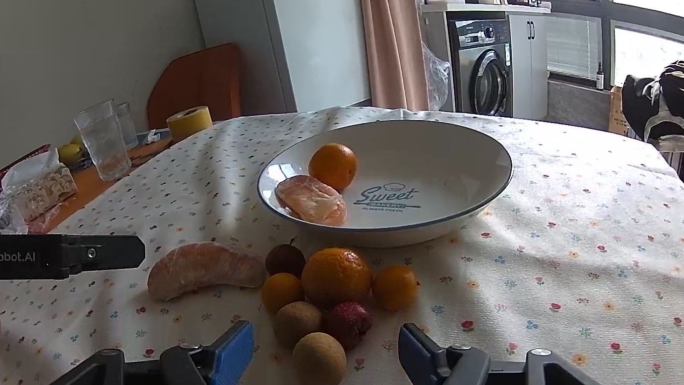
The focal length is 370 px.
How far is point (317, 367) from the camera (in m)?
0.167
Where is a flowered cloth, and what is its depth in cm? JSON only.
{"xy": [588, 262], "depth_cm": 20.2}
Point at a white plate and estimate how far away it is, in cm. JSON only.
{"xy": [425, 177], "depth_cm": 32.6}
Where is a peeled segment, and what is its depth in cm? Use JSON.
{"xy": [192, 267], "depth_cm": 25.4}
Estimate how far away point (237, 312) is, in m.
0.229
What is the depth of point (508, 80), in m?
1.792
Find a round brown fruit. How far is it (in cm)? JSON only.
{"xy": [319, 357], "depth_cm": 16.7}
